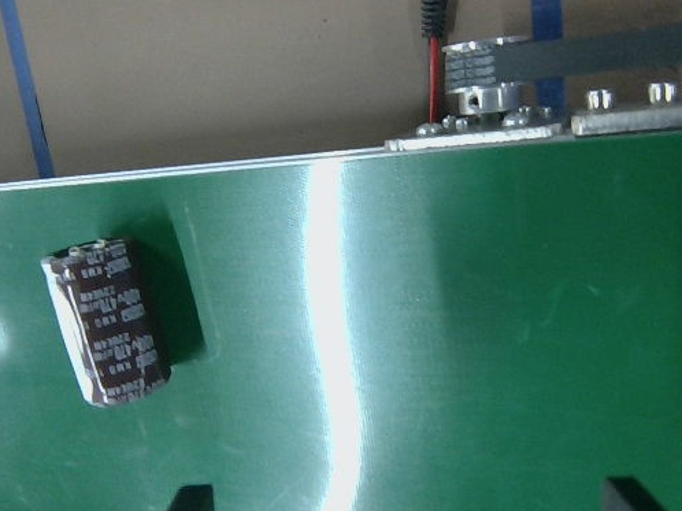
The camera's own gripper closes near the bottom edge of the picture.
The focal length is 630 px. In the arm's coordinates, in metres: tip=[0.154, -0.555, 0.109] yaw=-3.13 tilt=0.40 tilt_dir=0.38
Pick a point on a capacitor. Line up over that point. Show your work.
Capacitor: at (93, 277)
Going straight down, the gripper lands at: (446, 415)
Offset right in the image ~ -0.116 m
Offset up in the image ~ 0.041 m
Image right, in the arm's axes = (cos(yaw), sin(yaw)) = (cos(-3.13), sin(-3.13)) = (-1.000, -0.012)
Image up, in the arm's axes = (-sin(yaw), cos(yaw)) = (0.012, -1.000)
Move = offset right * image right + offset up * image up = -0.116 * (-1.000, -0.012) + 0.041 * (0.012, -1.000) = (0.116, -0.040) m
New position = tip + move = (0.154, -0.555) + (0.116, -0.040) = (0.270, -0.595) m
Distance to move = sqrt(0.116**2 + (-0.040)**2) = 0.123 m
Lined up before moving (within 0.02 m)? 0.123 >= 0.02, so no
